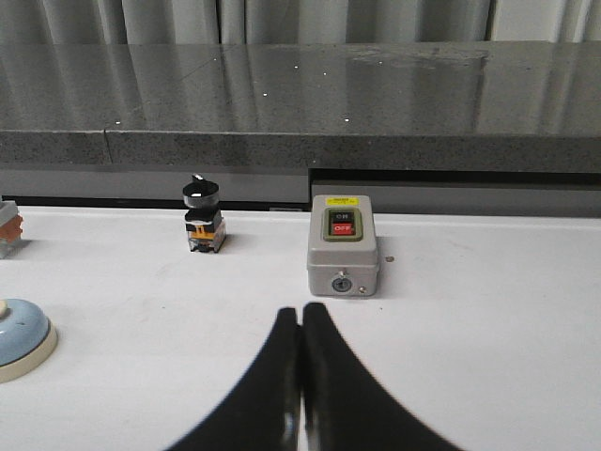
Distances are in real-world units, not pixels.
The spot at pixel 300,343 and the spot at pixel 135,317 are 33 cm apart.
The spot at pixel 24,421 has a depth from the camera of 30 cm.
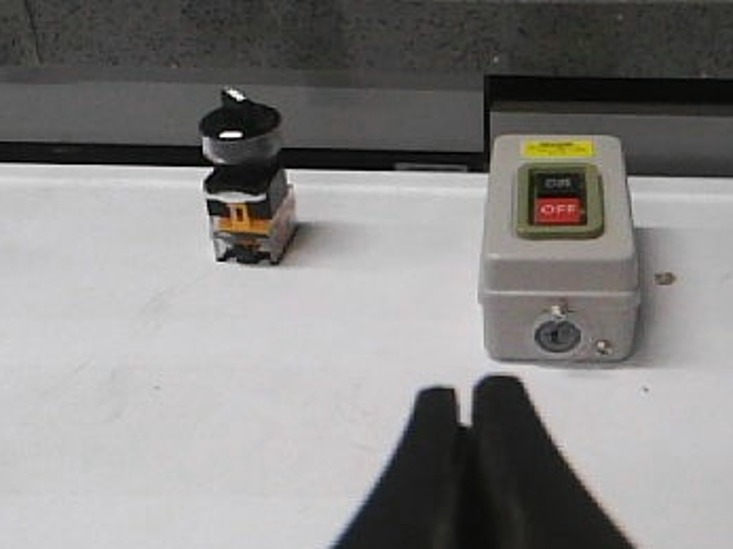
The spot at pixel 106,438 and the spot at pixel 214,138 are 13 cm apart.
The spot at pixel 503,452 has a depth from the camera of 10 cm.
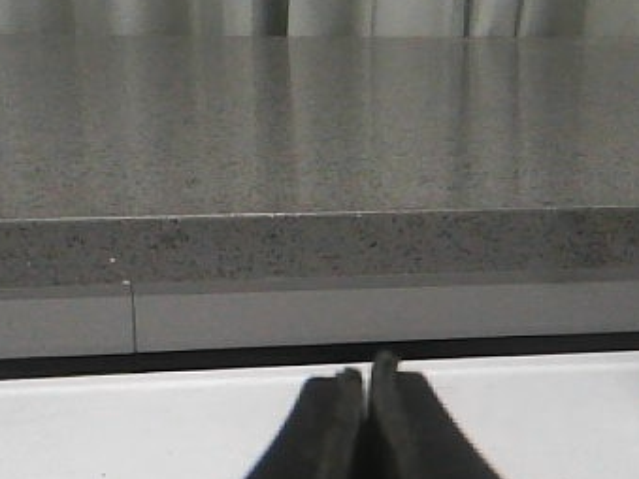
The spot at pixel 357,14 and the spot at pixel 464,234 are 66 cm apart.
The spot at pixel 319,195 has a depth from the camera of 54 cm.
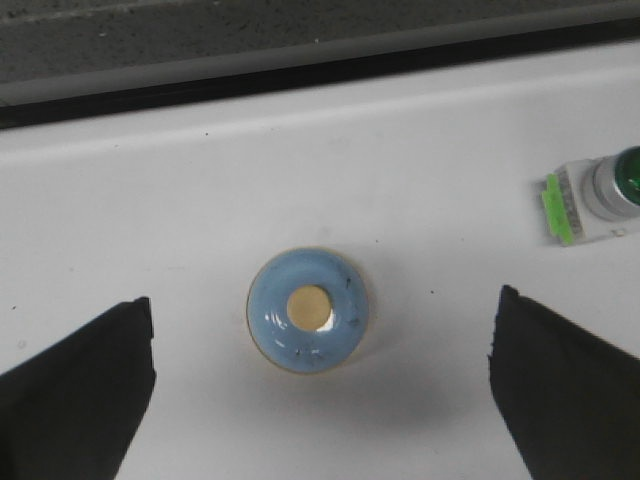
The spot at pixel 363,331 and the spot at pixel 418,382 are 5 cm apart.
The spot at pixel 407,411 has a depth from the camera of 25 cm.
